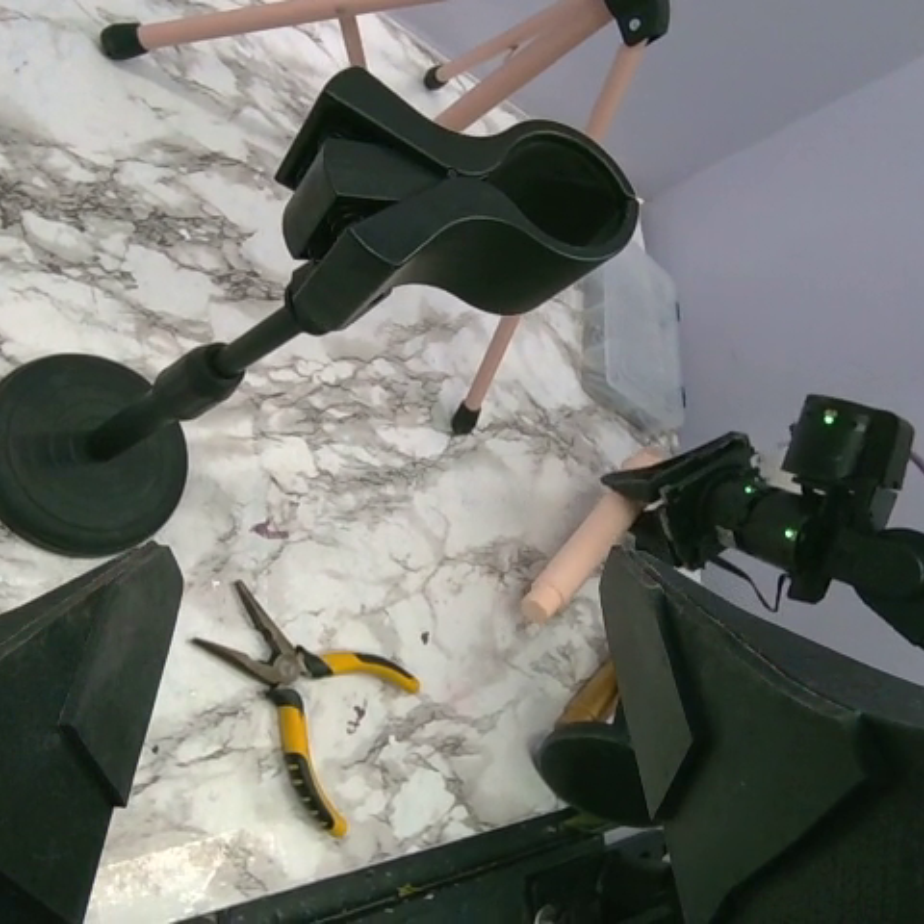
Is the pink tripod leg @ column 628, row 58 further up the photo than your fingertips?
yes
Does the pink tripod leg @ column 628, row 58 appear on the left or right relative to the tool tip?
right
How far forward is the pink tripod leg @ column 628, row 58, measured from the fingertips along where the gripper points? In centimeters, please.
38.1
